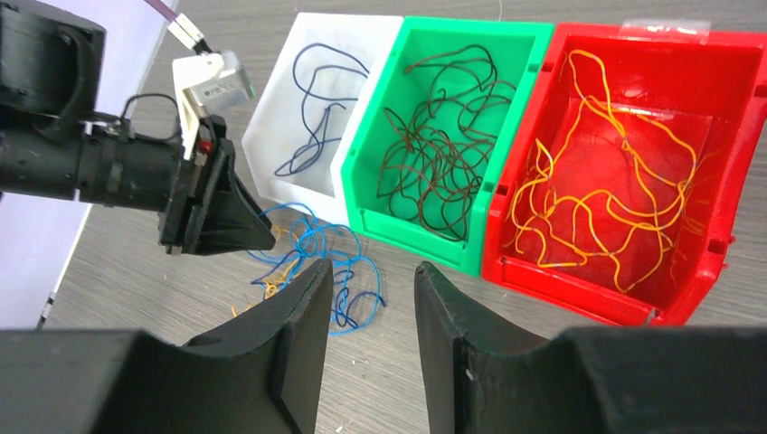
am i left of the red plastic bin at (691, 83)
Yes
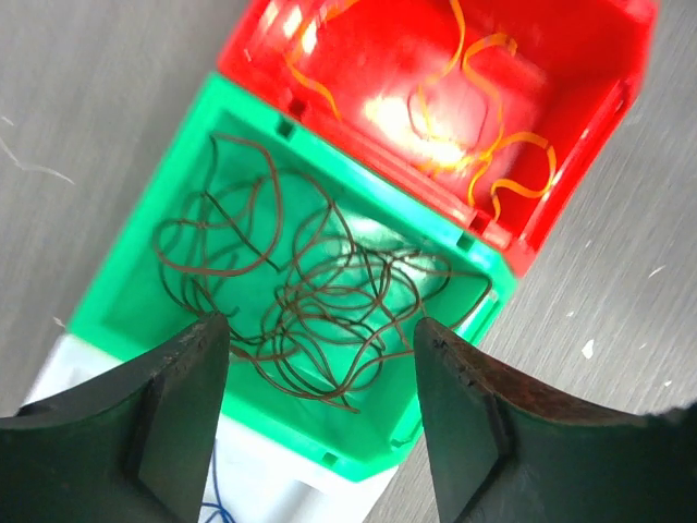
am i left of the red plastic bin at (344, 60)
Yes
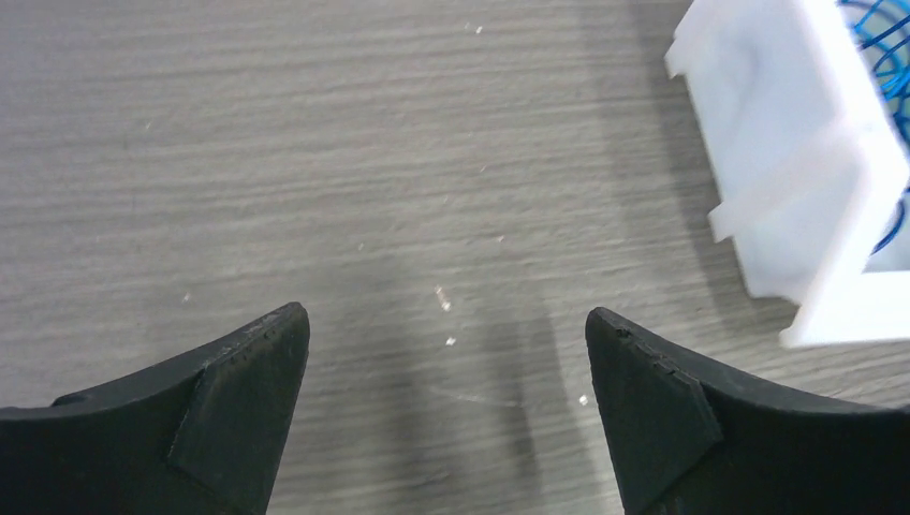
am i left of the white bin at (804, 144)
Yes
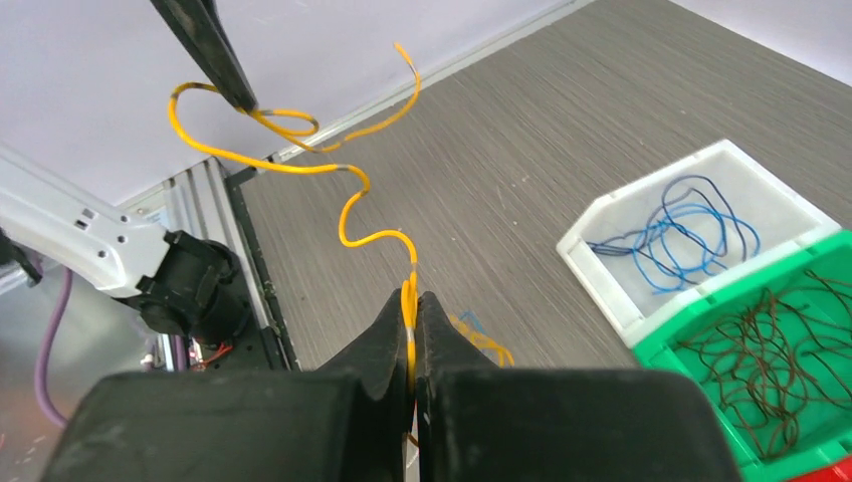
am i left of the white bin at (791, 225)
Yes
